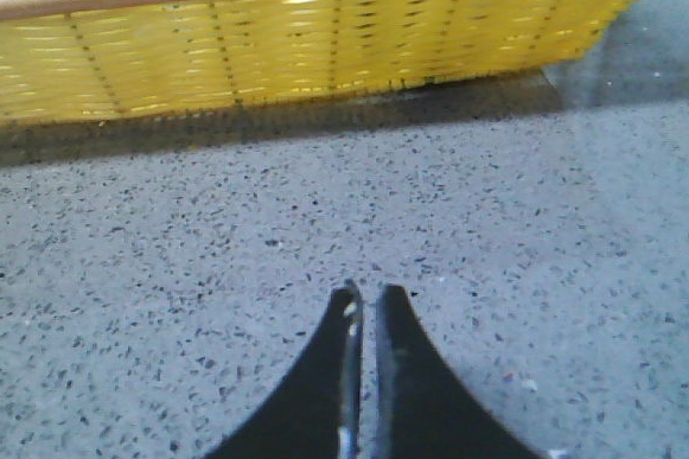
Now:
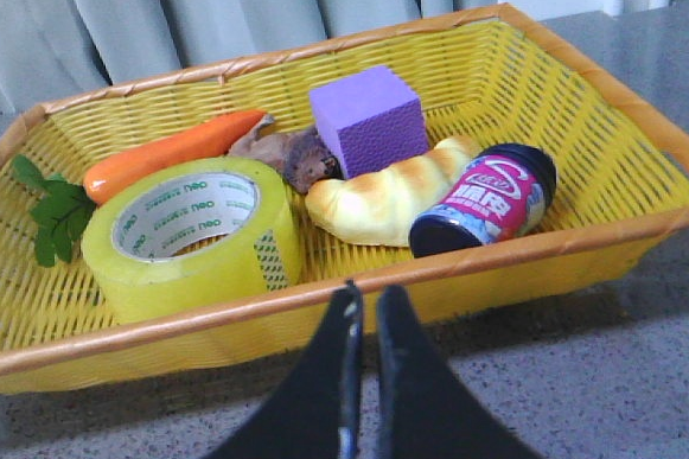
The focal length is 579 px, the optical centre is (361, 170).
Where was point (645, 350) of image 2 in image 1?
[596, 130]
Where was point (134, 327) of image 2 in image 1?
out of view
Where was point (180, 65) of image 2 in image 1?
out of view
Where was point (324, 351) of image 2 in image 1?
on the gripper
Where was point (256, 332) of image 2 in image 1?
[143, 48]
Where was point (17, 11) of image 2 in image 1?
out of view
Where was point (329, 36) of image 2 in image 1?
out of view
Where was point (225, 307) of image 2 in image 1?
out of view
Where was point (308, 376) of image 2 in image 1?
on the gripper
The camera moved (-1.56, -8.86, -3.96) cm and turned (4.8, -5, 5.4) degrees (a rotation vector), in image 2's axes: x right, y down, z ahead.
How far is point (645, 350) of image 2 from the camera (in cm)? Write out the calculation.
In image 1: (596, 130)
Lens distortion: small
Without the rotation = (596, 130) rotated by (-4.8, 5, -5.4) degrees = (653, 153)
Parallax in y = 153 - 350 = -197 px
Pixels from centre = 153 - 170 = -17 px
Depth = (focal length * move down - pixels from centre * move ahead) / parallax = (579 * (-8.86) - (-17) * (-3.96)) / (-197) = (-5129.94 - 67.32) / (-197) = -5197.26 / (-197) = 26.4 cm
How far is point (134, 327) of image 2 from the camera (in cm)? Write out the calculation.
In image 1: out of view, so can't triangulate
Depth ~ 23.0 cm
